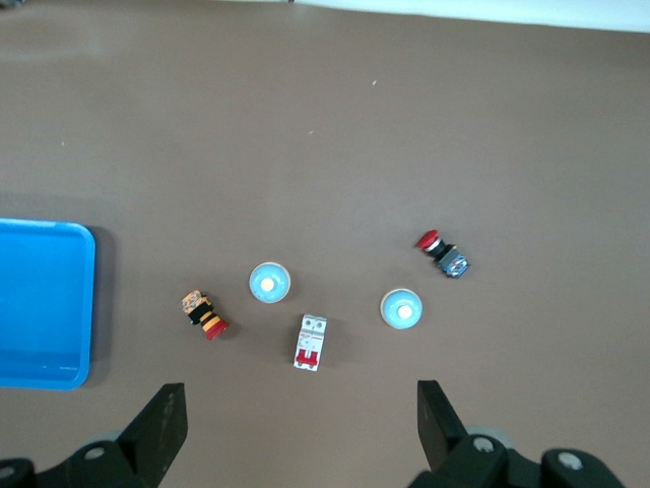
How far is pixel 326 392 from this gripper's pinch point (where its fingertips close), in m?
0.502

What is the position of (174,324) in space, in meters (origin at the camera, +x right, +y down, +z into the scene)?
(-0.248, 0.129, 0.636)

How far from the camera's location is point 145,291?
63.6cm

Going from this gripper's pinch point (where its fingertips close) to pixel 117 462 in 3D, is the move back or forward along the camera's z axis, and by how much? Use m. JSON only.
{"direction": "back", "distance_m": 0.064}

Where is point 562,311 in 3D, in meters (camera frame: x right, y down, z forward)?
(0.375, 0.105, 0.623)

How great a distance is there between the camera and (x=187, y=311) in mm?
605

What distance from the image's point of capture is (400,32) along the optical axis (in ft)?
2.047

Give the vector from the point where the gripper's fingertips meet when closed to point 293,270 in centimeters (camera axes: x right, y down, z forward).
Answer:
(-4.4, -1.9, 46.8)

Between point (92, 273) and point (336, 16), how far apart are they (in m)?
0.560

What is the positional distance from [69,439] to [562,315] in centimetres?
82.6

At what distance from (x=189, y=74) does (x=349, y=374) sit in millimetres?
548

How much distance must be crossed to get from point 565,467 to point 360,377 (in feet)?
1.845

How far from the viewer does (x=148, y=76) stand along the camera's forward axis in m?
0.632

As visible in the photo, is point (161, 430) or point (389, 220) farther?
point (389, 220)

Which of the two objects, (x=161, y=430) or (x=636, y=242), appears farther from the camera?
(x=636, y=242)

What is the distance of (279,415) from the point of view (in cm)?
63.5

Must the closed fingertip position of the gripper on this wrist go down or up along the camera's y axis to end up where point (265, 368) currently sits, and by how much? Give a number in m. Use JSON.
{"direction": "down", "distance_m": 0.139}

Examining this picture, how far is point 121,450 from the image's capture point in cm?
10.8

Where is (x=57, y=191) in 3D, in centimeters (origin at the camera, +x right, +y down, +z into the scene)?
(-44.0, -8.8, 63.5)

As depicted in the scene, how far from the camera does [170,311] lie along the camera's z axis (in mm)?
636

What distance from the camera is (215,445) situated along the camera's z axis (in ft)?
2.091

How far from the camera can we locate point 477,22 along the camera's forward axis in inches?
24.47

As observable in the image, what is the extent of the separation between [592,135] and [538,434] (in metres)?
0.485

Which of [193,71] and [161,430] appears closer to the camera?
[161,430]

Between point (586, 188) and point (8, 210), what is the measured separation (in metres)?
0.934
